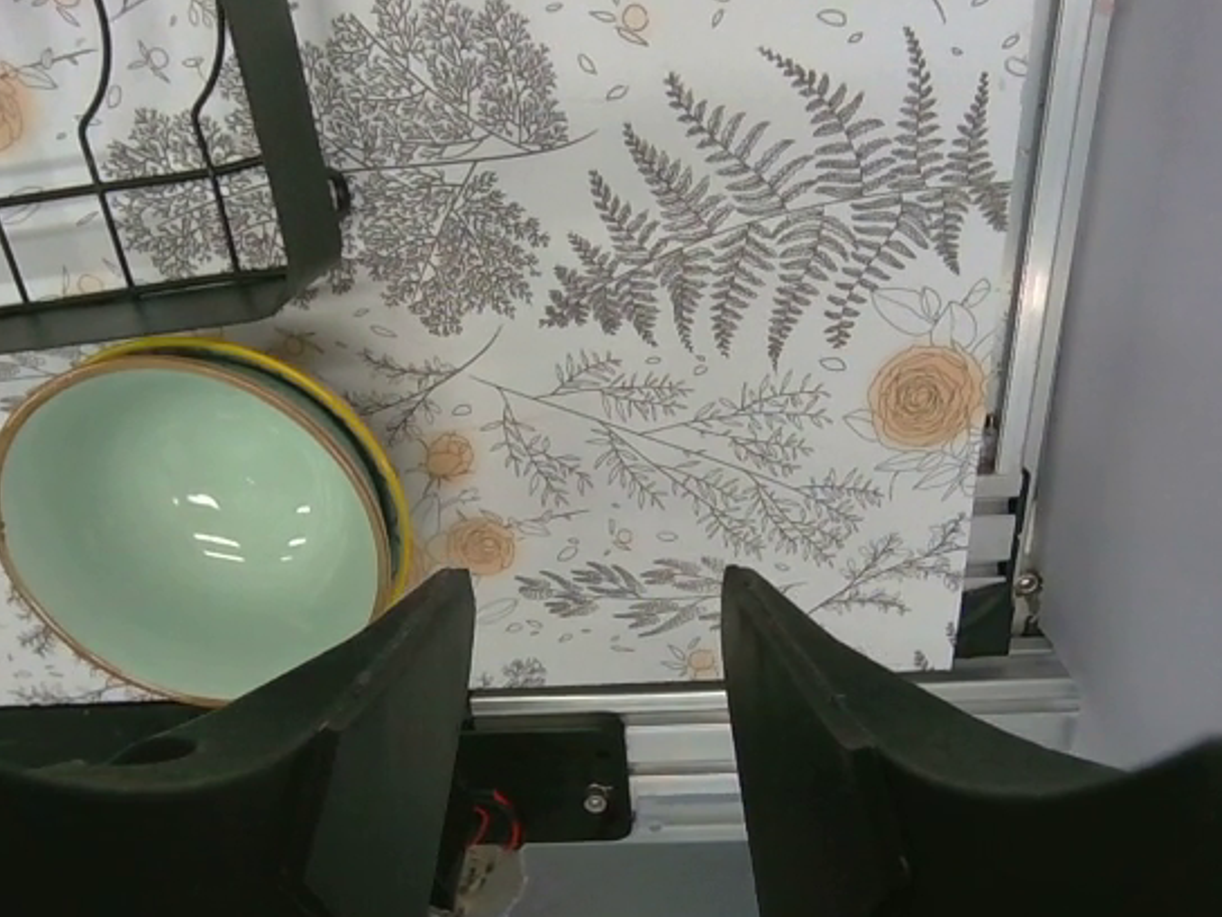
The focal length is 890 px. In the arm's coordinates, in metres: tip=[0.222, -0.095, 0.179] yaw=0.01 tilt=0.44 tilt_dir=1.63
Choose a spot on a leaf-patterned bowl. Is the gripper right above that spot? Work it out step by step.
Leaf-patterned bowl: at (225, 351)
Where the gripper would land: (612, 319)
Gap right in the picture ~ -0.110 m
Gap up in the picture ~ 0.004 m
Picture right, in the arm's axes = (cos(yaw), sin(yaw)) = (cos(0.01), sin(0.01)) = (1.000, 0.010)
Picture up, in the arm's axes = (-sin(yaw), cos(yaw)) = (-0.010, 1.000)
Move = gap right * picture right + gap up * picture up = -0.110 * (1.000, 0.010) + 0.004 * (-0.010, 1.000) = (-0.110, 0.003) m
Target = tip + move = (0.222, -0.095) + (-0.110, 0.003) = (0.112, -0.092) m
Length of the move = sqrt((-0.110)**2 + 0.003**2) = 0.110 m
Lined up (within 0.02 m)? 0.110 >= 0.02, so no
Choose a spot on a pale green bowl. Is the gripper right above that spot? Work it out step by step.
Pale green bowl: at (185, 529)
Where the gripper would land: (612, 319)
Gap right in the picture ~ -0.143 m
Gap up in the picture ~ -0.063 m
Picture right, in the arm's axes = (cos(yaw), sin(yaw)) = (cos(0.01), sin(0.01)) = (1.000, 0.010)
Picture up, in the arm's axes = (-sin(yaw), cos(yaw)) = (-0.010, 1.000)
Move = gap right * picture right + gap up * picture up = -0.143 * (1.000, 0.010) + (-0.063) * (-0.010, 1.000) = (-0.142, -0.064) m
Target = tip + move = (0.222, -0.095) + (-0.142, -0.064) = (0.080, -0.159) m
Length of the move = sqrt((-0.142)**2 + (-0.064)**2) = 0.156 m
Lined up (within 0.02 m)? 0.156 >= 0.02, so no
